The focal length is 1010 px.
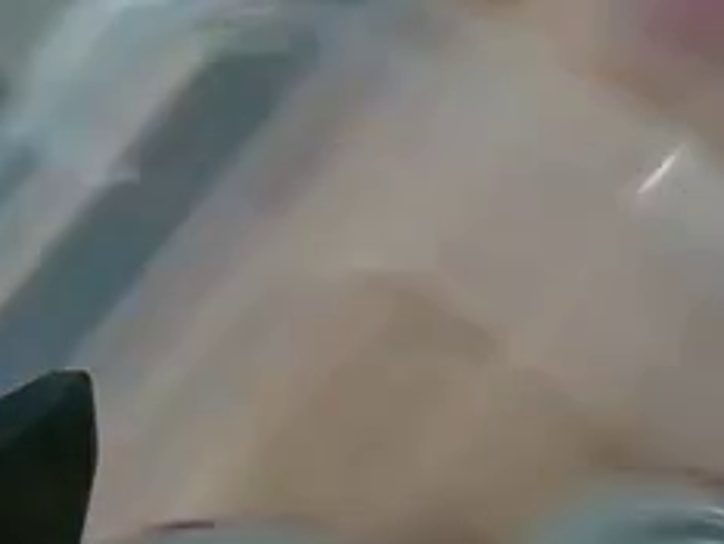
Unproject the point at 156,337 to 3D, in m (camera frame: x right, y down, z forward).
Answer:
(-0.061, 0.019, 0.301)

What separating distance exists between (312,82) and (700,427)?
0.151 metres

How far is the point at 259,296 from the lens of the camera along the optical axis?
299mm

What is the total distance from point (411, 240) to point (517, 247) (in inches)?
1.21

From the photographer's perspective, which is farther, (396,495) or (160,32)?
(160,32)

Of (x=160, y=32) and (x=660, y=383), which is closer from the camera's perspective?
(x=660, y=383)

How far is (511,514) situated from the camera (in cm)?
27.8

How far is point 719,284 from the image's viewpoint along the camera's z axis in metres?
0.282

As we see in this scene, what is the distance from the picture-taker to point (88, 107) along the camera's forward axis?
0.317 metres

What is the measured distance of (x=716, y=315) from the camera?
280 mm

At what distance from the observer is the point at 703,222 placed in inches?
11.24

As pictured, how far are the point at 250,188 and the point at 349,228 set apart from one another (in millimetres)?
33

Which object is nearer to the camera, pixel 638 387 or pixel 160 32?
pixel 638 387

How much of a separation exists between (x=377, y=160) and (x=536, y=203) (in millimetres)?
49

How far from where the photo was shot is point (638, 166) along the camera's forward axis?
0.291 meters

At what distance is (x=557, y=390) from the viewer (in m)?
0.282

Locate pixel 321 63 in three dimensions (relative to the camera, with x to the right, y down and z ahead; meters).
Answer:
(-0.013, -0.065, 0.310)

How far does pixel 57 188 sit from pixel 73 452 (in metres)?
0.229

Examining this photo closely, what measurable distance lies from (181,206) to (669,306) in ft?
0.479

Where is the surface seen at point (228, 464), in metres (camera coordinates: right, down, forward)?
(-0.039, 0.055, 0.291)

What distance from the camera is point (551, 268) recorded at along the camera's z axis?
0.289 meters
